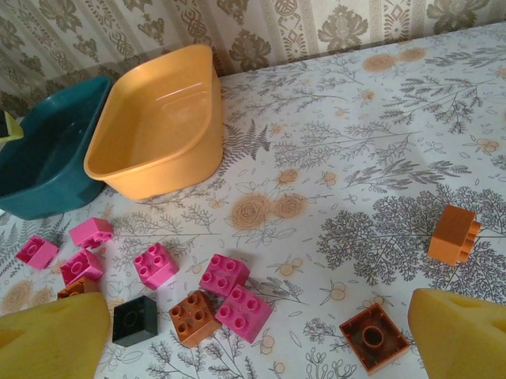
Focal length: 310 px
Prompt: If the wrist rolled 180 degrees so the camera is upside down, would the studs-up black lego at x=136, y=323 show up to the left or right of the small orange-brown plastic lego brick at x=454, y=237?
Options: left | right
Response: right

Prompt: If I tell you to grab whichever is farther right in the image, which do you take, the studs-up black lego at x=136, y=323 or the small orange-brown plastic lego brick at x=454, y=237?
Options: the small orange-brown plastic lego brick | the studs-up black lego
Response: the small orange-brown plastic lego brick

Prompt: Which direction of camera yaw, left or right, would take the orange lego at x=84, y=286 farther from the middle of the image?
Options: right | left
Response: right

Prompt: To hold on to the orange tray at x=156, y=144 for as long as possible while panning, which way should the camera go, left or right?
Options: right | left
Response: left

